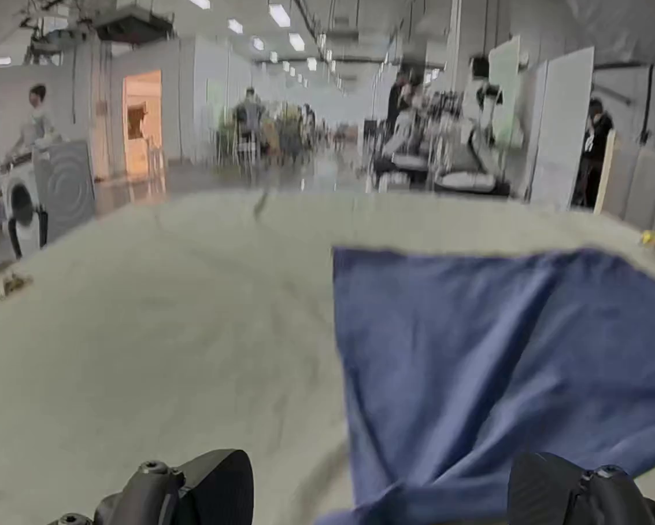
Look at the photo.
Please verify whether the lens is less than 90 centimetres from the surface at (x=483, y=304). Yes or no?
yes

